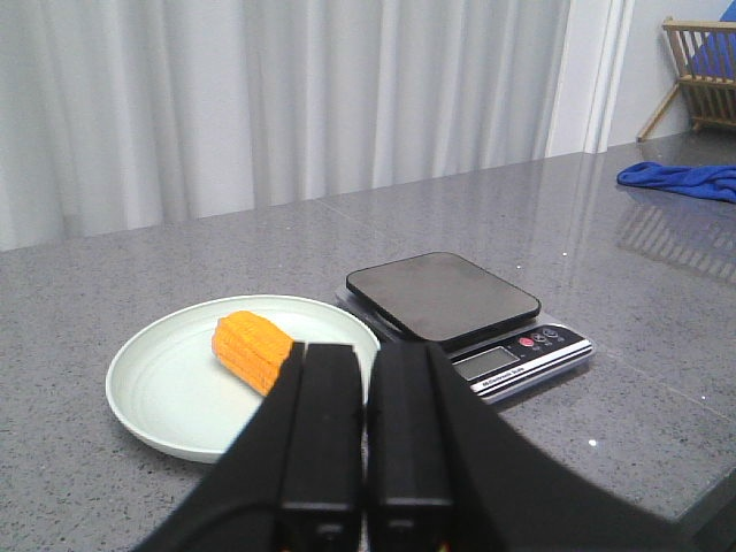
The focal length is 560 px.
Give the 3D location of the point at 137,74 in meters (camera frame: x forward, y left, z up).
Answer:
(0.675, 0.275, 0.209)

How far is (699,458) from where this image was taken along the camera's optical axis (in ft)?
1.245

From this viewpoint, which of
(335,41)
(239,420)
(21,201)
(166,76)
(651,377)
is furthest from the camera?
(335,41)

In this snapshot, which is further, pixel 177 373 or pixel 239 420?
pixel 177 373

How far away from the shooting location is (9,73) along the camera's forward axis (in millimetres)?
613

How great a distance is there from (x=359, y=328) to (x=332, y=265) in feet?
0.635

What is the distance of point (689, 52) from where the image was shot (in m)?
1.277

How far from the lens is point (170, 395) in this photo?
0.416 metres

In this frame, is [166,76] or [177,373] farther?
[166,76]

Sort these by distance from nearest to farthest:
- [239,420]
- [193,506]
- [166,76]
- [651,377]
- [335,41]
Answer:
[193,506] < [239,420] < [651,377] < [166,76] < [335,41]

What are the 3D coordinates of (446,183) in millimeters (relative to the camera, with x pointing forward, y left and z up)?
(990, -137, 118)

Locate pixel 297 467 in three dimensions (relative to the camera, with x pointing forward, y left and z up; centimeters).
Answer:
(7.8, 1.0, -3.0)

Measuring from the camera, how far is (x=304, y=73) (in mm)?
809

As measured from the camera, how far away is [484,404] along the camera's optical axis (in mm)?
90

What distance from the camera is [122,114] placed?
2.240 ft

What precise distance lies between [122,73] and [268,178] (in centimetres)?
25.0

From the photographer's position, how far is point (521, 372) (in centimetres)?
43.0

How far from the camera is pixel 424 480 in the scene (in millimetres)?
79

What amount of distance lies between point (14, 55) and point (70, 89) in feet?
0.221

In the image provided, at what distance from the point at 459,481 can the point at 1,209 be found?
72.0 cm

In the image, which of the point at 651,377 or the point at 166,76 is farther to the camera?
the point at 166,76

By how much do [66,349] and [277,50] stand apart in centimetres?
49.2

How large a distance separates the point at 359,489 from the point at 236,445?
18 mm
